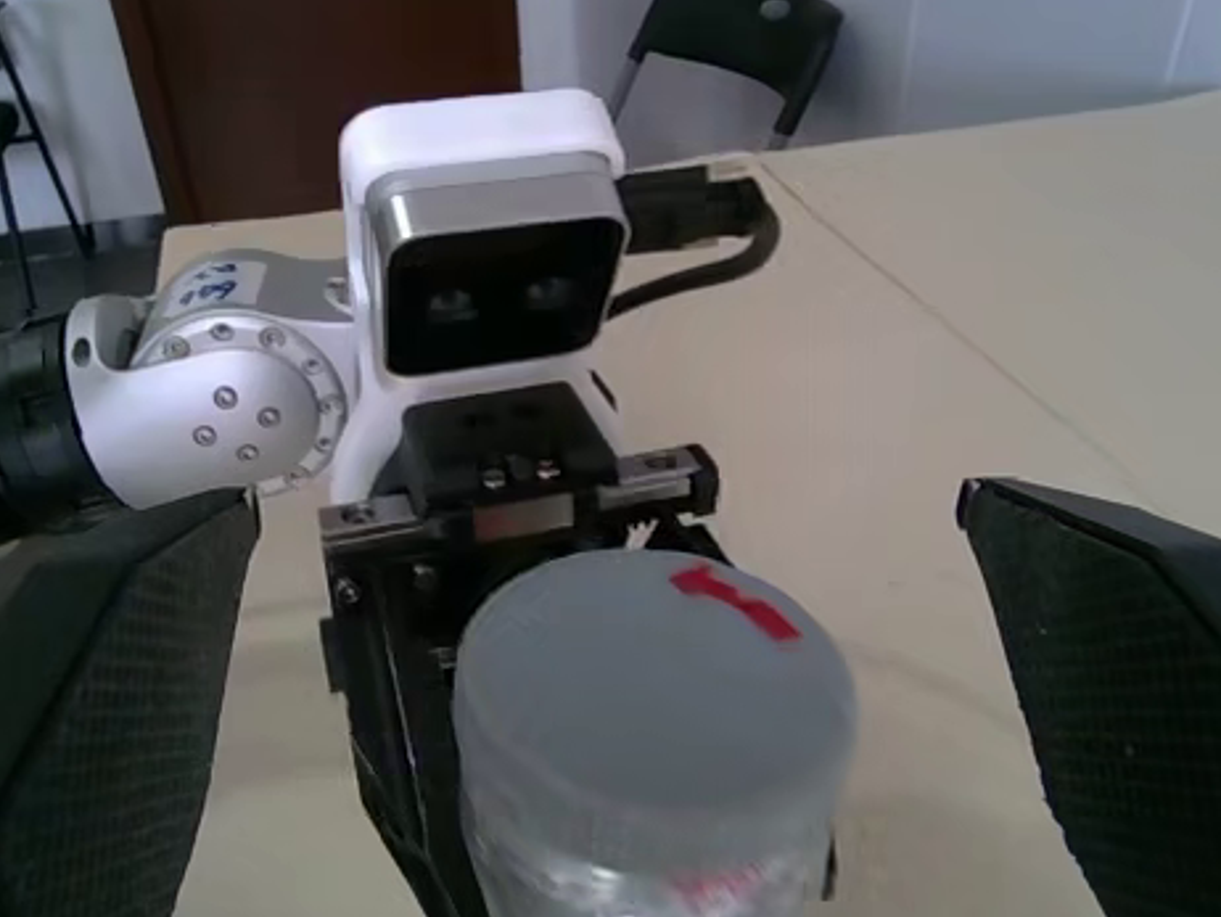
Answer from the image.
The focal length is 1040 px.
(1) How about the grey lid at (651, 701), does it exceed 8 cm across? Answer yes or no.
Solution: no
